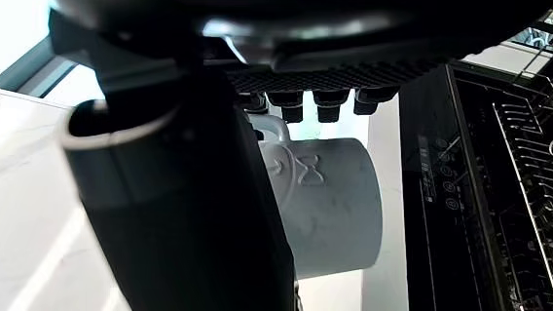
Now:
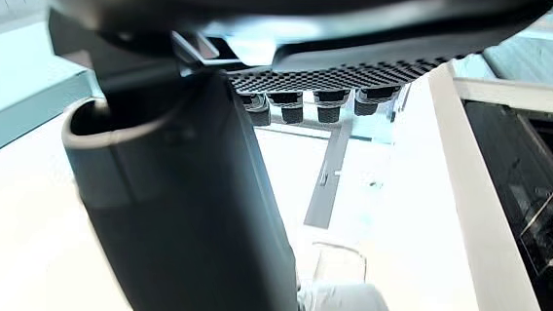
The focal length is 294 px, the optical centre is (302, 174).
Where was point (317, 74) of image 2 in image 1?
on the gripper
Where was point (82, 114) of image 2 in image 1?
on the gripper
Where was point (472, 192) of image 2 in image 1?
[385, 143]
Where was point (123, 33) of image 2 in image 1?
on the gripper
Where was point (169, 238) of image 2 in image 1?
on the gripper
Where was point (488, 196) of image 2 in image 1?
[395, 148]
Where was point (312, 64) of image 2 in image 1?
on the gripper
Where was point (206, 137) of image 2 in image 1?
on the gripper
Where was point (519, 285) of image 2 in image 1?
[397, 219]
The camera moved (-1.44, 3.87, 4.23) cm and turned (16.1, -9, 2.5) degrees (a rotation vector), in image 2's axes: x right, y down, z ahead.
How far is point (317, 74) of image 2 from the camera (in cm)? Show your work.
Same point in image 1: it moves with the camera, so can't triangulate
Estimated depth ≈ 8.1 cm
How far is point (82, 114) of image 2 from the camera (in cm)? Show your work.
Same point in image 1: it moves with the camera, so can't triangulate
Estimated depth ≈ 4.9 cm
